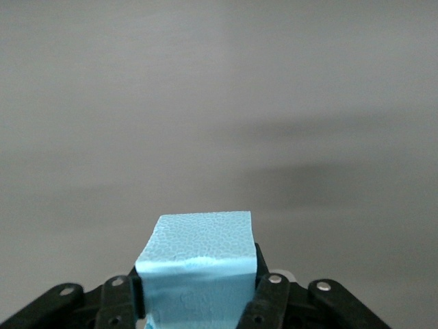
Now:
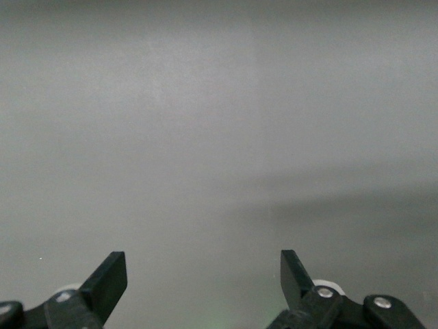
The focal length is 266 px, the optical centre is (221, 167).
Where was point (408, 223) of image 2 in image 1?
[418, 260]
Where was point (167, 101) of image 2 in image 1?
[97, 92]
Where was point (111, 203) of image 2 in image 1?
[35, 224]
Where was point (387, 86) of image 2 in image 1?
[417, 79]
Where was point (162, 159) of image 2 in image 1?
[97, 171]
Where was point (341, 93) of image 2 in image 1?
[349, 88]
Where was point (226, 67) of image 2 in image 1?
[181, 44]
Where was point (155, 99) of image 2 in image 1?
[80, 89]
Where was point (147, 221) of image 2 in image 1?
[84, 246]
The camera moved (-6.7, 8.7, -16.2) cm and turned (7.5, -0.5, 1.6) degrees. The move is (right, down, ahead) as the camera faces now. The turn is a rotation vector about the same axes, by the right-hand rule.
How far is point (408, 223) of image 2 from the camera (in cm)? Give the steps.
Same point in image 1: (418, 260)
Lens distortion: small
Without the rotation = (418, 260) rotated by (-7.5, 0.5, -1.6) degrees = (436, 296)
Parallax in y = 296 − 223 = 73 px
Pixels from centre = 296 − 167 = 129 px
Depth = (focal length × move down − pixels from centre × move ahead) ÷ parallax = (266 × 8.7 − 129 × (-16.2)) ÷ 73 = (2314.2 − (-2089.8)) ÷ 73 = 4404 ÷ 73 = 60.3 cm
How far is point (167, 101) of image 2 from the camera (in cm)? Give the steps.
Same point in image 1: (97, 92)
Lens distortion: small
Without the rotation = (97, 92) rotated by (-7.5, 0.5, -1.6) degrees = (102, 132)
Parallax in x = 102 − 167 = -65 px
Pixels from centre = 102 − 221 = -119 px
Depth = (focal length × move right − pixels from centre × move ahead) ÷ parallax = (266 × (-6.7) − (-119) × (-16.2)) ÷ (-65) = (-1782.2 − 1927.8) ÷ (-65) = -3710 ÷ (-65) = 57.1 cm
